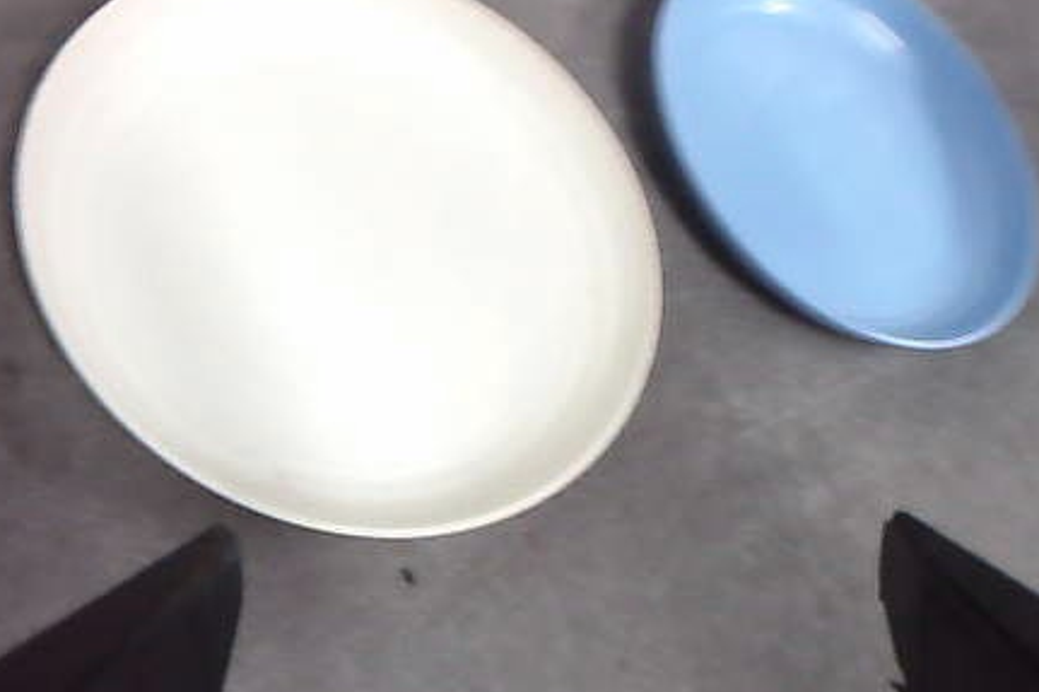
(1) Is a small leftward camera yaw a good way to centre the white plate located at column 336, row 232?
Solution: Yes.
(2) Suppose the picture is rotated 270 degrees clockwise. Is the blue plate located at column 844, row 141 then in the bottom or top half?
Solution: Top.
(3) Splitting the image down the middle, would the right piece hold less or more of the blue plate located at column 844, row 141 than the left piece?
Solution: More.
